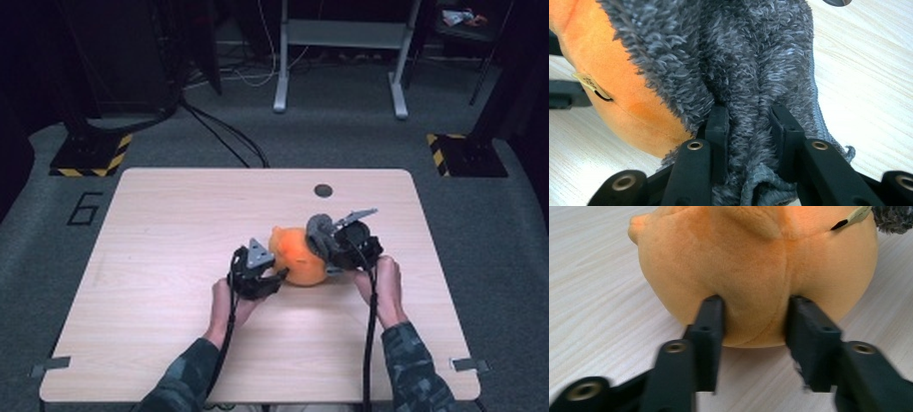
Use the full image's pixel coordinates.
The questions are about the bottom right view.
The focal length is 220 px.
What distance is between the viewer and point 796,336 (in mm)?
88

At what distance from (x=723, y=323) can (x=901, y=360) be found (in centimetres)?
14.3

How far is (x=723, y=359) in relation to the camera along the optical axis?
0.523 ft

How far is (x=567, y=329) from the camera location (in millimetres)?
178

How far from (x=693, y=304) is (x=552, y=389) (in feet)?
0.399

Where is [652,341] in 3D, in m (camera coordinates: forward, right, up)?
(0.169, -0.059, -0.024)

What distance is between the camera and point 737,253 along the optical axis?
3.40 inches

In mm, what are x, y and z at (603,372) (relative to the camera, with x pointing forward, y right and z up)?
(156, -89, -44)

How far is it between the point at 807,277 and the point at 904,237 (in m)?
0.229

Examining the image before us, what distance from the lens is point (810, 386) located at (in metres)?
0.079

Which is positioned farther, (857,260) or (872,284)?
(872,284)

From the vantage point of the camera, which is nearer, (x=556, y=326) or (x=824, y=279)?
(x=824, y=279)

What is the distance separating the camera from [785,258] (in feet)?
0.333

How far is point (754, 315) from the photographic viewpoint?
0.314 ft

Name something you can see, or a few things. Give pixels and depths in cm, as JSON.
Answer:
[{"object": "orange plush toy", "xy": [750, 261], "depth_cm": 8.6}]

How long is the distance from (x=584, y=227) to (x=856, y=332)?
0.308 m

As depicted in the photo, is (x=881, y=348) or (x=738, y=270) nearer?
(x=738, y=270)

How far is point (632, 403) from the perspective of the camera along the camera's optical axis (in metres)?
0.064
